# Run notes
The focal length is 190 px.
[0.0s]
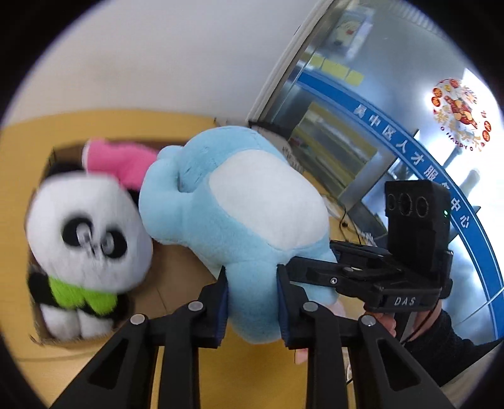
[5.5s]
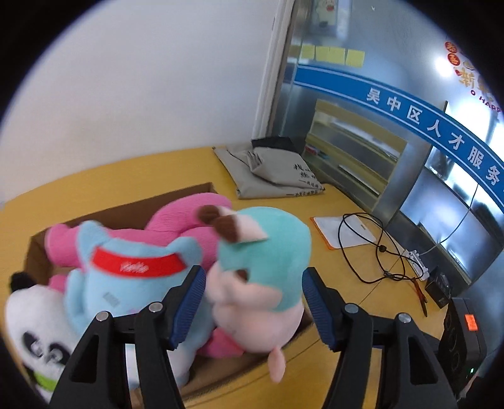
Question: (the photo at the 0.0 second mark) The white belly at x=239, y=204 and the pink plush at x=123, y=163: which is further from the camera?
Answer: The pink plush.

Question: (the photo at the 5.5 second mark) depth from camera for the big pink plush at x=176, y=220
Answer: Approximately 0.264 meters.

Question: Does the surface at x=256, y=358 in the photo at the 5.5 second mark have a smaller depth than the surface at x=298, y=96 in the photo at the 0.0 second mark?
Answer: Yes.

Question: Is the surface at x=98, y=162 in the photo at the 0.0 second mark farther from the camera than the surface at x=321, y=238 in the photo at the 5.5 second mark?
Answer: No.

